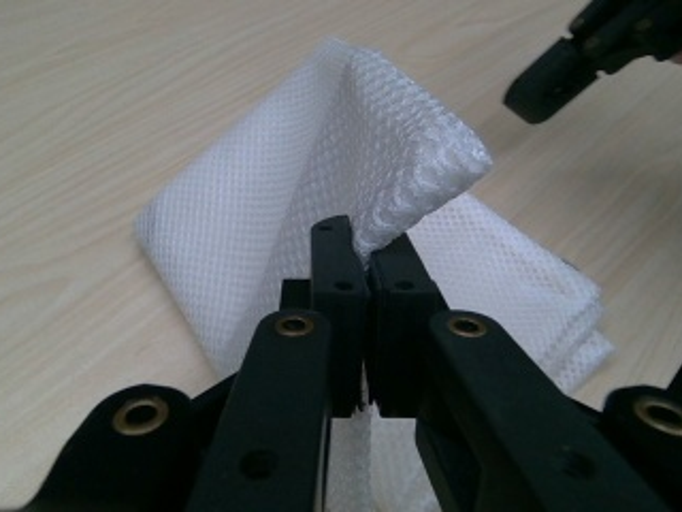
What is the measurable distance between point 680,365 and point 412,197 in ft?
0.692

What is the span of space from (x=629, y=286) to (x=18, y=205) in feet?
1.112

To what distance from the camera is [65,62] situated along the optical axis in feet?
1.067

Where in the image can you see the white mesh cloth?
[297,203]

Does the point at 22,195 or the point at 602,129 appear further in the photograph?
the point at 602,129

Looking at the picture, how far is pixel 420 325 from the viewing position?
0.278 feet

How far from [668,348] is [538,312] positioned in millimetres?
71

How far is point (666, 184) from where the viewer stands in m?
0.300

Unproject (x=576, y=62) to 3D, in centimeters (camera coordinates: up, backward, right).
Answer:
(9.7, -23.5, 11.8)

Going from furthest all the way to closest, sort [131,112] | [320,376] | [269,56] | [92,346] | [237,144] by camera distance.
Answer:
1. [269,56]
2. [131,112]
3. [237,144]
4. [92,346]
5. [320,376]

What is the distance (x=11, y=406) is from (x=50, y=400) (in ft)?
0.052

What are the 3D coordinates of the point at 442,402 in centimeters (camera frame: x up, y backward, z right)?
(-2.4, -7.5, 1.6)

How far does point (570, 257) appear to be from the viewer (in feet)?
0.852

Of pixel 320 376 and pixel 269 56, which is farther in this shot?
pixel 269 56

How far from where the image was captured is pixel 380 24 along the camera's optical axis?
386mm

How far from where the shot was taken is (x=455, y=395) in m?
0.067

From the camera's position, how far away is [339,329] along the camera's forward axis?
0.085 meters

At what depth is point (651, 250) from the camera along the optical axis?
0.879 ft
